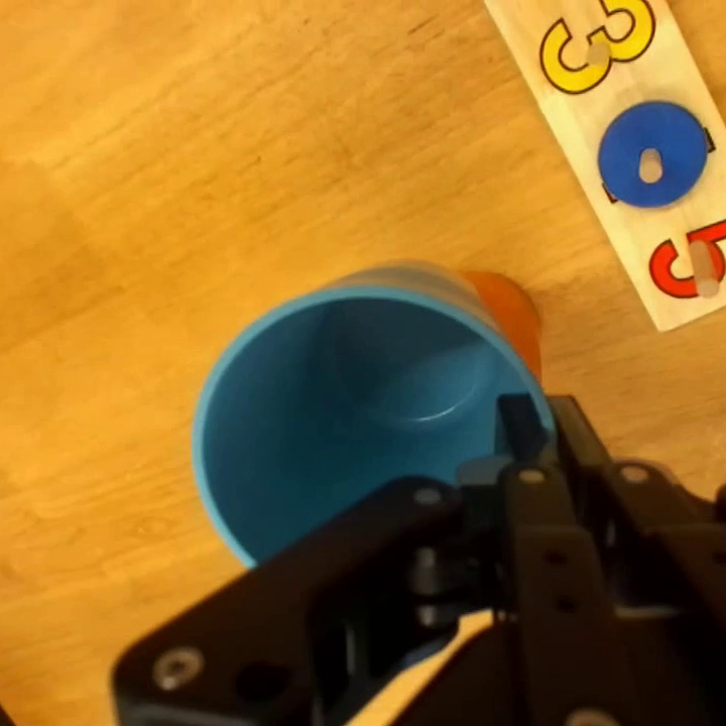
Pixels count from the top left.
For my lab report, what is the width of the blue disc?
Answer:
about 3.8 cm
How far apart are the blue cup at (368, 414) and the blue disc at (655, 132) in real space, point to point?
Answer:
about 14.3 cm
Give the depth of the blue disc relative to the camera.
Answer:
about 26.3 cm
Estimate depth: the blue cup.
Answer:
about 24.1 cm
